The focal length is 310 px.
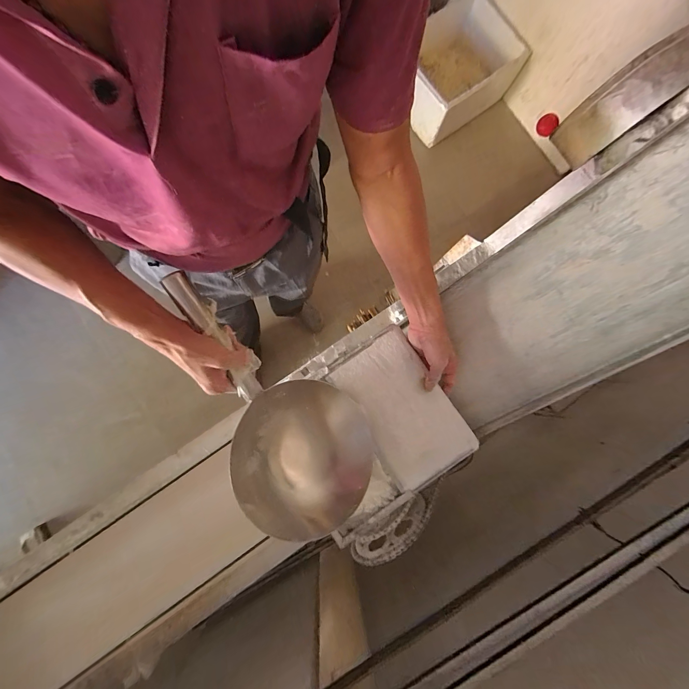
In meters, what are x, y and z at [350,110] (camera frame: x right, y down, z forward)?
(0.006, -0.219, 0.287)

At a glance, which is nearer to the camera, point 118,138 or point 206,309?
point 118,138

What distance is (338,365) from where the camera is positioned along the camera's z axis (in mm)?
571

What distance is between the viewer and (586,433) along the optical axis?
1130 mm

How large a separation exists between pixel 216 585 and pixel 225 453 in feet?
1.831

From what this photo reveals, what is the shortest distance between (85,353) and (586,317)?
179.5 centimetres

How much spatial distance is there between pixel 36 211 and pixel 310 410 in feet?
1.416

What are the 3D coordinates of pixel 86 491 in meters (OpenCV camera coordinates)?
(-1.083, 0.618, 1.290)

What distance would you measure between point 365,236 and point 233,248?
1.138m

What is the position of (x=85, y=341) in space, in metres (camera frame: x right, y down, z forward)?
(-1.161, -0.013, 1.379)

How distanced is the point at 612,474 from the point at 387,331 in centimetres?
98.3

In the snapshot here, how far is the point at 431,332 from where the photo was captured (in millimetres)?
530

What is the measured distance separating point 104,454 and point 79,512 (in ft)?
0.794

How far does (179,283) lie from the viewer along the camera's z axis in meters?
0.416

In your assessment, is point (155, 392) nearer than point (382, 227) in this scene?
No

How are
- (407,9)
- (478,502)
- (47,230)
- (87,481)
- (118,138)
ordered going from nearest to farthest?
(118,138) < (407,9) < (47,230) < (478,502) < (87,481)

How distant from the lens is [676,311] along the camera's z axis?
0.451 m

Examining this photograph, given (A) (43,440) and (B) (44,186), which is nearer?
(B) (44,186)

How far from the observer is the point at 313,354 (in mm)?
1419

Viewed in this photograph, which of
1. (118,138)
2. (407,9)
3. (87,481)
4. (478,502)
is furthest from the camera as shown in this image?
(87,481)

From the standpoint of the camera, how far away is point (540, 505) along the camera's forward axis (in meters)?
1.063

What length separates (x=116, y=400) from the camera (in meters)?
1.347

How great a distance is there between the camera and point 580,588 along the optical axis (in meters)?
0.450
